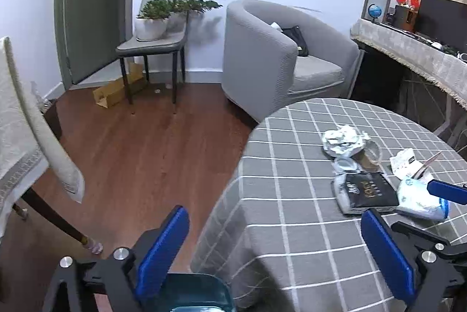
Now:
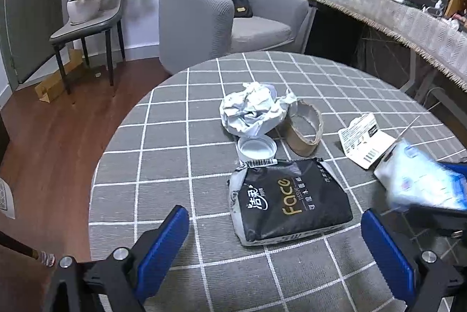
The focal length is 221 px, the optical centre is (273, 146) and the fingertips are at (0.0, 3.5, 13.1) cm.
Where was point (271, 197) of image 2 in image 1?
[360, 188]
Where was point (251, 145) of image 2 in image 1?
[341, 162]
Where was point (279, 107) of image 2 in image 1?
[361, 141]
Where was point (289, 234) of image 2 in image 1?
[369, 207]
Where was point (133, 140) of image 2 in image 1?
[264, 151]
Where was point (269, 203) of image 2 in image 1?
[360, 190]
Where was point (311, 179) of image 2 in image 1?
[378, 182]
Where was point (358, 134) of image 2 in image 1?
[402, 161]
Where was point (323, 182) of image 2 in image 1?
[384, 184]
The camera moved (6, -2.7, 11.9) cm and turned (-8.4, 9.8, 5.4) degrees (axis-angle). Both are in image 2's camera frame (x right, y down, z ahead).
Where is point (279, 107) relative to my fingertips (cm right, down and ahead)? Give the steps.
Same point in image 1: (361, 141)
Lens distortion: too large to triangulate
Depth ≈ 16.5 cm
Right of the camera = (x − centre x) × depth / focal length = (279 − 273) × 16.5 / 221 = 0.4 cm
Down from the camera = (y − centre y) × depth / focal length = (107 − 146) × 16.5 / 221 = -2.9 cm
From the fingertips = (right, down, depth) − fingertips = (0.4, -2.9, 16.5) − (0.0, 3.5, 13.1) = (0.4, -6.4, 3.4) cm
Is that point where the fingertips would close? no
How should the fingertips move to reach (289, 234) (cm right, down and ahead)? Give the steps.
Same point in image 1: (369, 207)
Lens distortion: large, but it has little effect on this depth
Without the rotation = (369, 207) rotated by (8.4, -9.8, -5.4) degrees = (328, 164)
Shift in y = 164 − 234 = -70 px
Pixels from centre = 164 − 146 = 18 px
Depth = (focal length × move down − pixels from centre × move ahead) / shift = (221 × (-2.7) − 18 × 11.9) / (-70) = (-596.7 − 214.2) / (-70) = -810.9 / (-70) = 11.6 cm
Right of the camera ≈ 0.9 cm
Down from the camera ≈ 4.9 cm
From the fingertips = (right, down, depth) − fingertips = (0.9, 4.9, 11.6) − (0.0, 3.5, 13.1) = (0.9, 1.4, -1.5) cm
Is that point where the fingertips would close? yes
